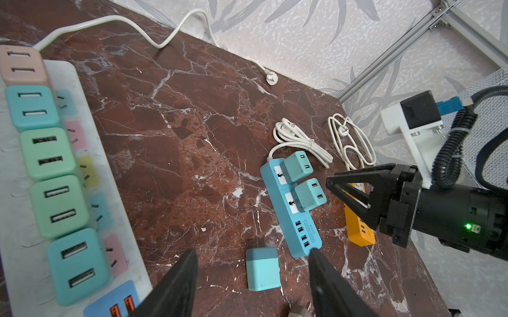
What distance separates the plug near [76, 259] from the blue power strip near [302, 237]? 26.9 centimetres
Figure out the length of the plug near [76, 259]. 4.0 centimetres
